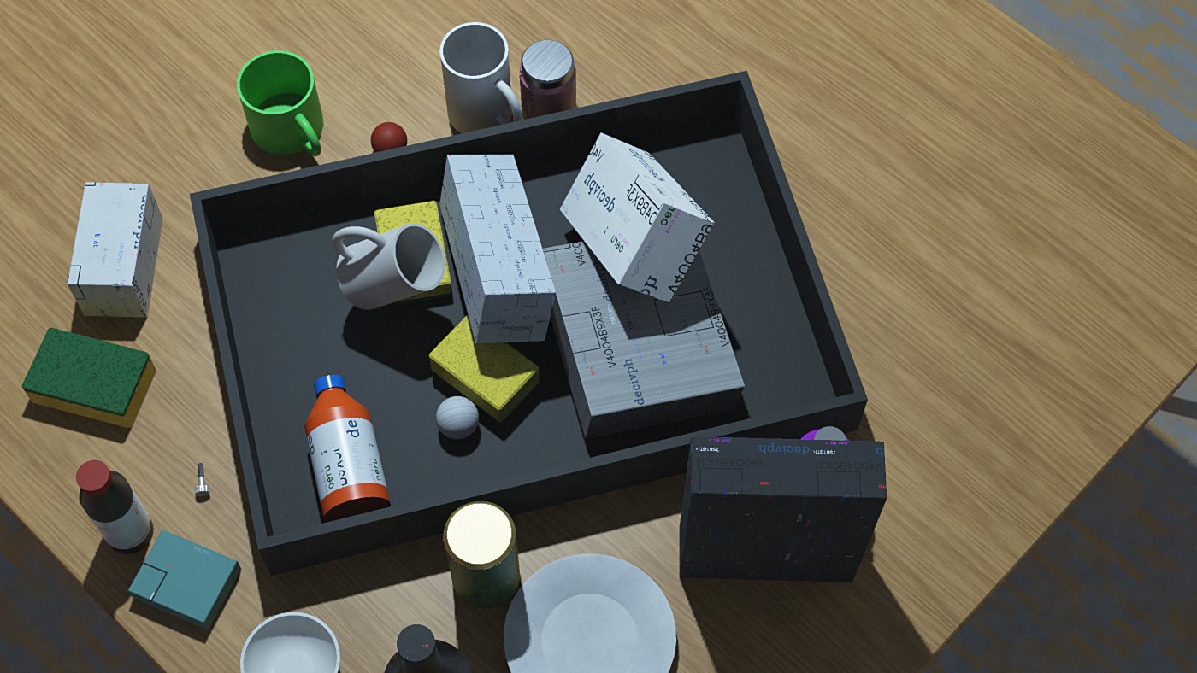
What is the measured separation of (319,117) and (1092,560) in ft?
4.509

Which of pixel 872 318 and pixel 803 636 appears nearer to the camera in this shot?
pixel 803 636

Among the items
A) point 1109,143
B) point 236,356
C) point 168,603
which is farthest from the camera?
point 1109,143

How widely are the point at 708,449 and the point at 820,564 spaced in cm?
21.5

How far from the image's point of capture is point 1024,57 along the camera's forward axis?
6.608 feet

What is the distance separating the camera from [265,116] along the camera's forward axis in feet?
6.185

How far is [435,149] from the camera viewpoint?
73.69 inches

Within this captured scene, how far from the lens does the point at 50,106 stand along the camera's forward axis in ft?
6.489

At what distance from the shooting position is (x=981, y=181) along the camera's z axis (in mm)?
1941

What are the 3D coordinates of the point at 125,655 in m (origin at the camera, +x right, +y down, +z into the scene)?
(-0.681, 0.460, 2.576)

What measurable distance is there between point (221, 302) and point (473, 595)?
392 millimetres

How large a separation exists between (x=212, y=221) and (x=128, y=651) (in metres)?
0.944

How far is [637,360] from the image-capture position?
1.768 m

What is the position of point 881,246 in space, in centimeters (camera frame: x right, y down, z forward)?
(30.1, -9.6, 190.4)

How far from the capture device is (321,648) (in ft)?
5.568

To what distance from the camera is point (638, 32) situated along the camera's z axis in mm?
2027

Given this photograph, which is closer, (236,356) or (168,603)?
(168,603)
